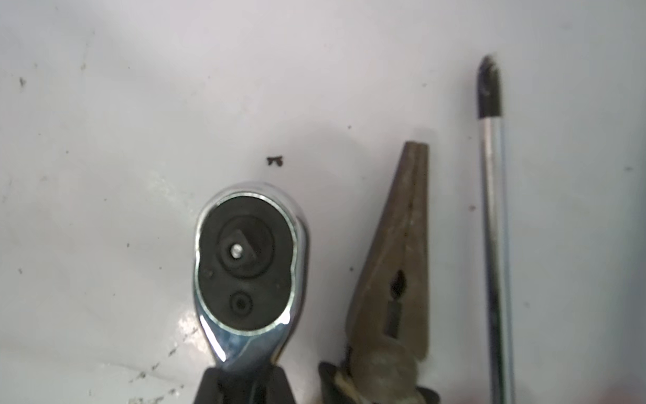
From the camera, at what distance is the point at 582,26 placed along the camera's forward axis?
112 mm

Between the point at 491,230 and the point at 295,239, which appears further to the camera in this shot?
the point at 491,230

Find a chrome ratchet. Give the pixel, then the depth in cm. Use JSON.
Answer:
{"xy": [249, 268], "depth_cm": 7.7}

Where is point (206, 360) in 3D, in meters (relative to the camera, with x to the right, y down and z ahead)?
(-0.041, 0.051, 0.117)

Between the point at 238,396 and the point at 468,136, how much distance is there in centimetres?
9.1

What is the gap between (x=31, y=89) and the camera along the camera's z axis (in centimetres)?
10.4

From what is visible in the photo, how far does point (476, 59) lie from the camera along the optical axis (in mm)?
112

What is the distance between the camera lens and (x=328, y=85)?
0.360 ft

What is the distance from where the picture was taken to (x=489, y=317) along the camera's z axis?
11.7 centimetres

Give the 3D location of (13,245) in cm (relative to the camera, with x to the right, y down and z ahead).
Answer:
(-11.5, 1.6, 10.9)

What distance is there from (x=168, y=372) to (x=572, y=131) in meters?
0.142

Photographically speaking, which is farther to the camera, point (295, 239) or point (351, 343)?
point (351, 343)

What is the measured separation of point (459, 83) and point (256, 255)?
76mm

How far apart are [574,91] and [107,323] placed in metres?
0.160

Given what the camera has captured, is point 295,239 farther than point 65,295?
No

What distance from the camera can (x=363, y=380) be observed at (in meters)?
0.108

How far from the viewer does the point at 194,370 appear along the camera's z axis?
0.118 meters

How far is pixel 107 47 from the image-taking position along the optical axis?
10.4 cm
